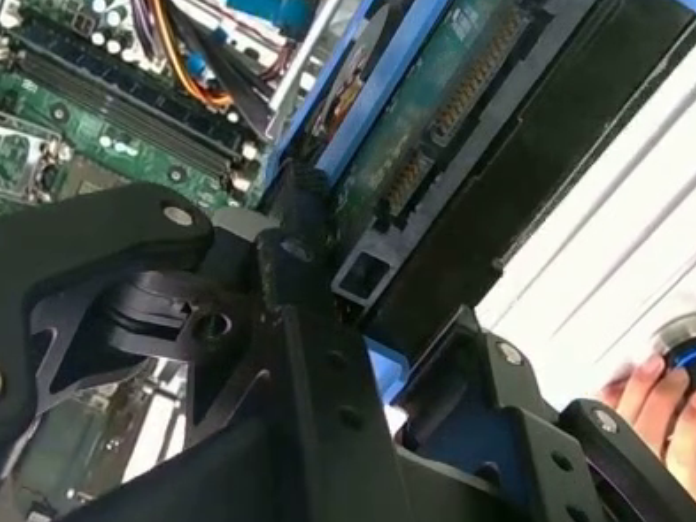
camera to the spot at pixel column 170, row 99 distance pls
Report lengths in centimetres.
37.8 cm
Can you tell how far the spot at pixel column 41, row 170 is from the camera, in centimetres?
41.4 cm
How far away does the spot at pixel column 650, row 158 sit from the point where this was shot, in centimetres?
43.1 cm
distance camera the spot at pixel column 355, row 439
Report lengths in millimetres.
77 mm
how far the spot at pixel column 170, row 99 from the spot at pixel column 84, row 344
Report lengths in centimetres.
30.1 cm
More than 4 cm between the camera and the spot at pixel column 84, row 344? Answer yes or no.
yes
